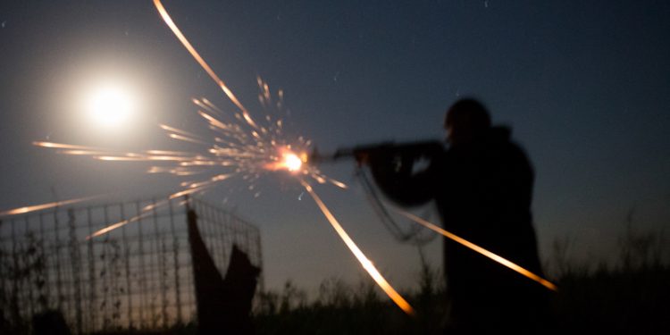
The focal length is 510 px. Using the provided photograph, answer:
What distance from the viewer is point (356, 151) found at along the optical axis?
4.28m

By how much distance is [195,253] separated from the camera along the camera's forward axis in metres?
4.69

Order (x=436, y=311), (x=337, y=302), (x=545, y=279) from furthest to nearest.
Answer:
(x=337, y=302) > (x=436, y=311) > (x=545, y=279)

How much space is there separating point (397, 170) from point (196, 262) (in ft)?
6.90

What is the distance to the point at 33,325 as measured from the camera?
18.6 ft

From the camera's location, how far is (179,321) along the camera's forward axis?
21.3 feet

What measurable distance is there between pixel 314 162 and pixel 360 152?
0.59m

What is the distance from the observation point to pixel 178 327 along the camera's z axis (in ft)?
20.9

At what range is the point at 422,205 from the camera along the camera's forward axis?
3395 millimetres

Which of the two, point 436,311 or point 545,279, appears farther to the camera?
point 436,311

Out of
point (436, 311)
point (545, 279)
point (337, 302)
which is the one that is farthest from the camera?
point (337, 302)

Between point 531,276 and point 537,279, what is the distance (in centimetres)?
4

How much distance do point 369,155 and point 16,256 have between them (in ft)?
14.3

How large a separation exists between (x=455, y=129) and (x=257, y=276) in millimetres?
2512

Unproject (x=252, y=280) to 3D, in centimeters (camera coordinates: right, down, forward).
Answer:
(-78, 106, 477)

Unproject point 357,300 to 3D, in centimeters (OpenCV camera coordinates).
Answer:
(28, 161, 616)

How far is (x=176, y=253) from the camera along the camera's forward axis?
6.66 m

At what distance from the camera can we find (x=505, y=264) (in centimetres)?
299

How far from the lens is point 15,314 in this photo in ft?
17.2

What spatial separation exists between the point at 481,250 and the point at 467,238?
0.11m

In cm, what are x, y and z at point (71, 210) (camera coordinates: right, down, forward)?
(-353, 58, 682)
